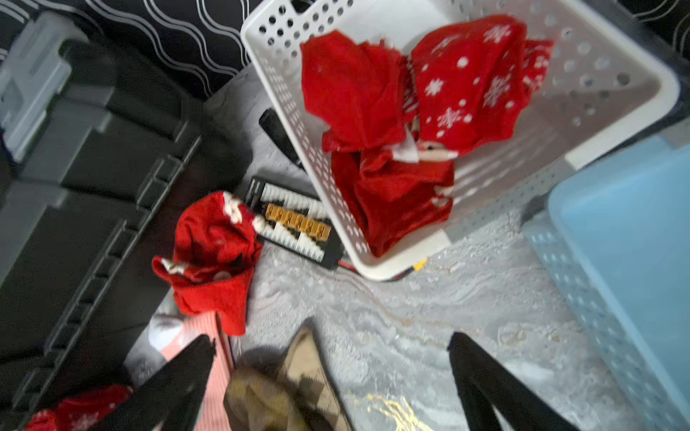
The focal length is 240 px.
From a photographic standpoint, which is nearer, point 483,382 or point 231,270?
point 483,382

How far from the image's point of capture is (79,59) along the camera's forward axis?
18.8 cm

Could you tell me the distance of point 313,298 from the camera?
0.275 meters

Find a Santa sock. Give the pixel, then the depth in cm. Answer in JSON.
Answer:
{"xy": [212, 257], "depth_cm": 28.6}

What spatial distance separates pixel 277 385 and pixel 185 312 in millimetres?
128

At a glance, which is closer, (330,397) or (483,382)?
(483,382)

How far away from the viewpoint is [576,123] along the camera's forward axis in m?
0.191

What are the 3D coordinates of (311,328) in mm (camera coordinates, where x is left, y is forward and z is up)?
(27, 270, -121)

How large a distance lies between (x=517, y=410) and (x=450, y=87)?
0.193 meters

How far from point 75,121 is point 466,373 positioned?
0.950ft

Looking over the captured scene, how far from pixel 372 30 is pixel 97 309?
1.453ft

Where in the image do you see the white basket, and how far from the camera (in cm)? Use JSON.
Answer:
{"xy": [612, 86], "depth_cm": 15.5}

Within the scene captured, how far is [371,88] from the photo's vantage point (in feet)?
0.633

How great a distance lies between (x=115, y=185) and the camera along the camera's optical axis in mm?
220

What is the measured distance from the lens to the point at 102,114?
187mm

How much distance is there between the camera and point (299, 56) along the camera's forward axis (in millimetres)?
316

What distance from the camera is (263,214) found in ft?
0.953

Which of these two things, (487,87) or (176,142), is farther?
(176,142)

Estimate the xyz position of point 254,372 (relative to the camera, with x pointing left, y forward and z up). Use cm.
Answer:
(8.9, 26.4, -16.4)
